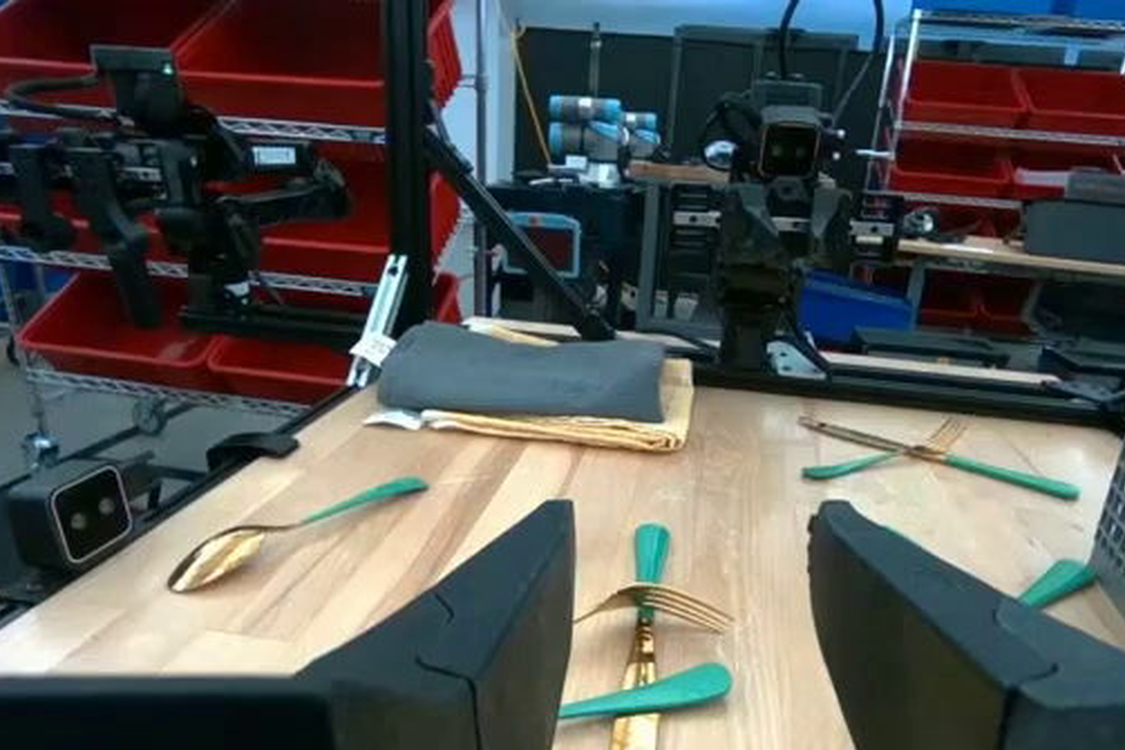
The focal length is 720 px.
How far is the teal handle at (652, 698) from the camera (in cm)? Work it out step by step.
Real size ≈ 6.6 cm
Opposite edges: (594, 716), (730, 676)
Size in pixels = √((730 − 594)² + (716 − 676)²) = 142 px
Distance = focal length × real size ÷ size in pixels = 720 × 6.6 ÷ 142 = 33.5 cm
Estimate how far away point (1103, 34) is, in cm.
349.6
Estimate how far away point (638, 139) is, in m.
3.112
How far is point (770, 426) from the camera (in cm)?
66.0
